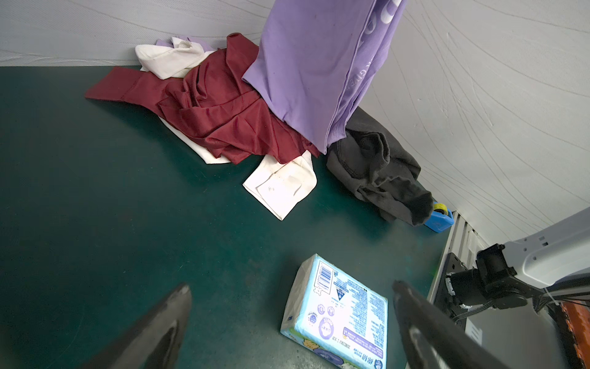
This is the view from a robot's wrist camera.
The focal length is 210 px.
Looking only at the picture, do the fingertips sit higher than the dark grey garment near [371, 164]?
no
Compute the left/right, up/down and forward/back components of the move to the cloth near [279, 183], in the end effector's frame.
left by 2.1 cm; down by 10.7 cm; forward by 31.2 cm
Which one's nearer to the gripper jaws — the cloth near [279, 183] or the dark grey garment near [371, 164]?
cloth
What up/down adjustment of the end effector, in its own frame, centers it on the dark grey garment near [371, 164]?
down by 9.1 cm
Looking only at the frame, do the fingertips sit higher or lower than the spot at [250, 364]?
higher
